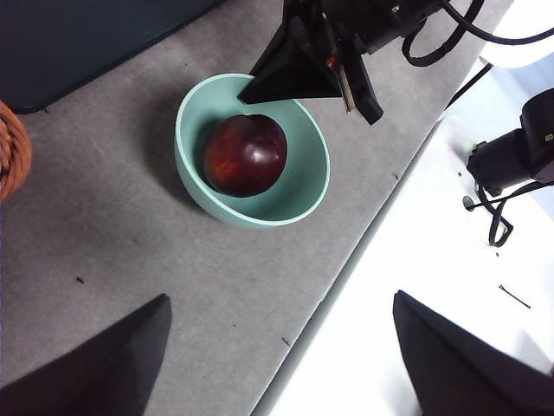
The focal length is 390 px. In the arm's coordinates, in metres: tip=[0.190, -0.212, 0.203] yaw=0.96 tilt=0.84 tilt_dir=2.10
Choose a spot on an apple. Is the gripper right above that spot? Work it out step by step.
Apple: pixel (245, 149)
Going straight down, the gripper lands at: (176, 341)
Offset right in the image ~ 0.024 m
Offset up in the image ~ 0.126 m
Image right, in the arm's axes = (cos(yaw), sin(yaw)) = (cos(0.96), sin(0.96)) = (0.574, 0.819)
Image up, in the arm's axes = (-sin(yaw), cos(yaw)) = (-0.819, 0.574)
Move = offset right * image right + offset up * image up = 0.024 * (0.574, 0.819) + 0.126 * (-0.819, 0.574) = (-0.089, 0.092) m
Target = tip + move = (0.190, -0.212) + (-0.089, 0.092) = (0.101, -0.120) m
Distance to move = sqrt((-0.089)**2 + 0.092**2) = 0.128 m
Lined up (within 0.02 m)? 0.128 >= 0.02, so no
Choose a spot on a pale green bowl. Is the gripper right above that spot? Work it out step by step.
Pale green bowl: pixel (299, 191)
Going straight down, the gripper lands at: (176, 341)
Offset right in the image ~ 0.080 m
Offset up in the image ~ 0.114 m
Image right, in the arm's axes = (cos(yaw), sin(yaw)) = (cos(0.96), sin(0.96)) = (0.574, 0.819)
Image up, in the arm's axes = (-sin(yaw), cos(yaw)) = (-0.819, 0.574)
Move = offset right * image right + offset up * image up = 0.080 * (0.574, 0.819) + 0.114 * (-0.819, 0.574) = (-0.047, 0.131) m
Target = tip + move = (0.190, -0.212) + (-0.047, 0.131) = (0.143, -0.081) m
Distance to move = sqrt((-0.047)**2 + 0.131**2) = 0.139 m
Lined up (within 0.02 m)? 0.139 >= 0.02, so no
